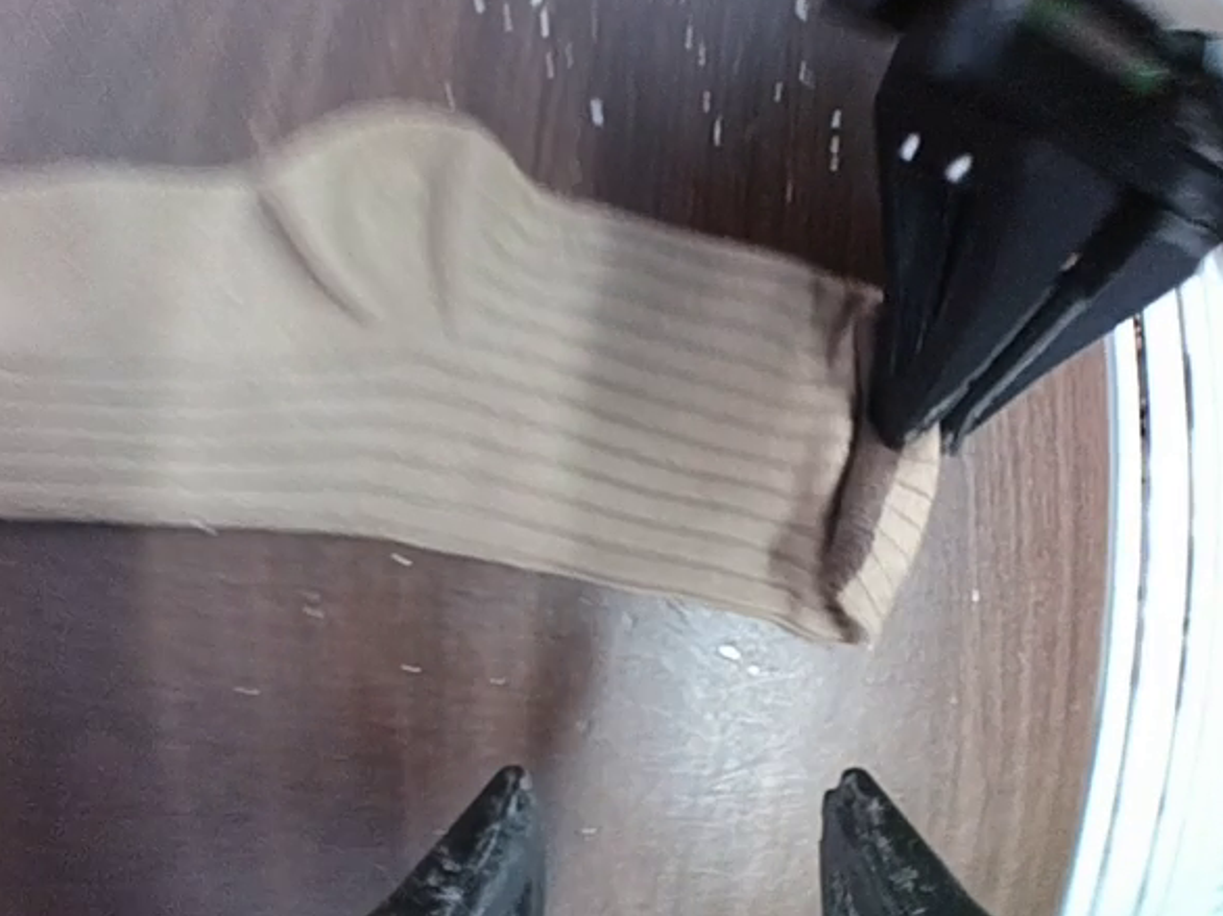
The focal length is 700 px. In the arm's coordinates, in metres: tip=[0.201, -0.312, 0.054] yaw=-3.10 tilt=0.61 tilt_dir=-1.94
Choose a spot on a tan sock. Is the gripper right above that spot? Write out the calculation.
Tan sock: at (349, 334)
Where the gripper would land: (618, 717)
Gap right in the image: about -0.059 m
Gap up in the image: about 0.080 m
Image right, in the arm's axes = (cos(yaw), sin(yaw)) = (cos(-3.10), sin(-3.10)) = (-0.999, -0.042)
Image up, in the arm's axes = (-sin(yaw), cos(yaw)) = (0.042, -0.999)
Move = gap right * image right + gap up * image up = -0.059 * (-0.999, -0.042) + 0.080 * (0.042, -0.999) = (0.062, -0.077) m
Target = tip + move = (0.201, -0.312) + (0.062, -0.077) = (0.263, -0.389) m
Length of the move = sqrt(0.062^2 + (-0.077)^2) = 0.099 m
Lined up (within 0.02 m)? 0.099 >= 0.02, so no
